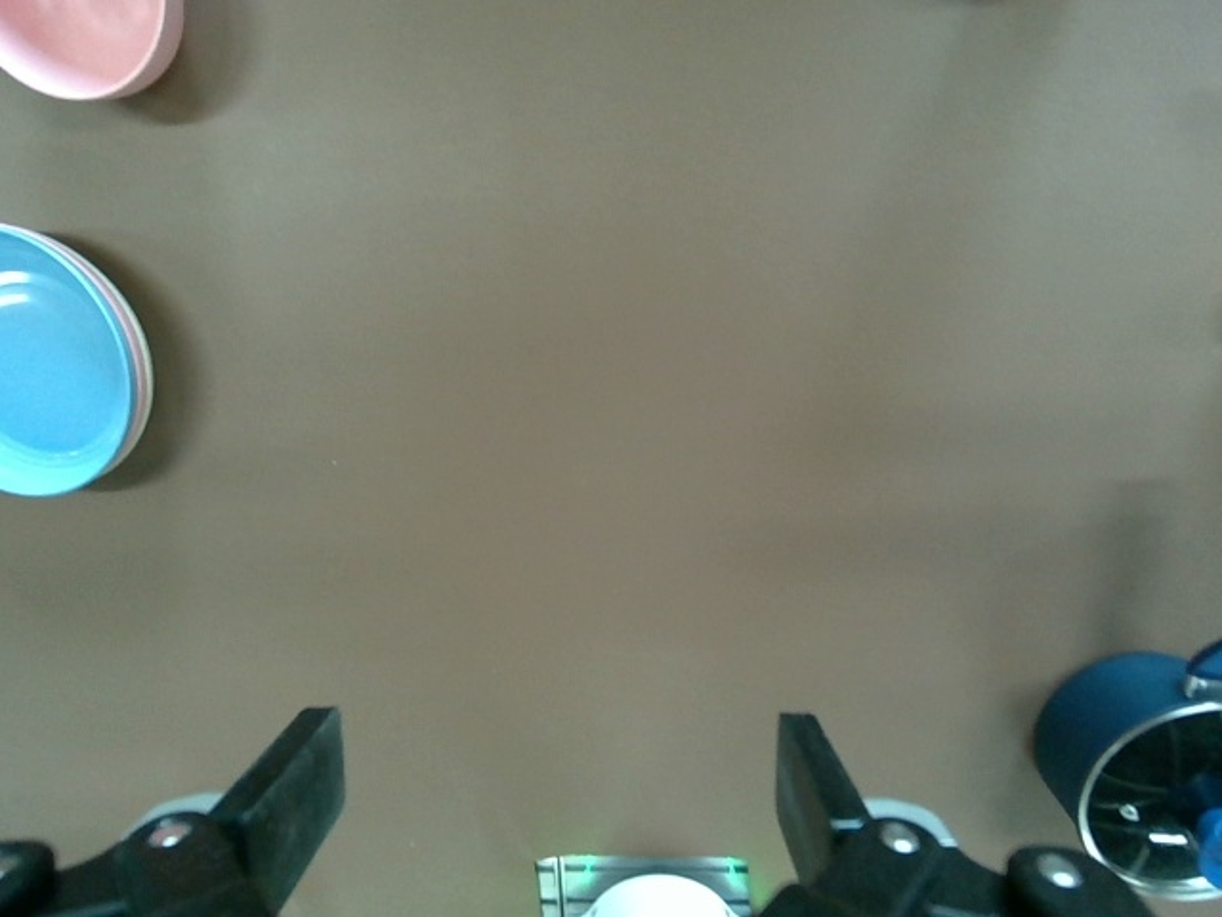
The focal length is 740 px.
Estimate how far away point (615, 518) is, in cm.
58.7
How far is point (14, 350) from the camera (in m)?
0.567
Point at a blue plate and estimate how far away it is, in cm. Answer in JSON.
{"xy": [65, 358], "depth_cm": 56.7}
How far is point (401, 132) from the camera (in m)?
0.523
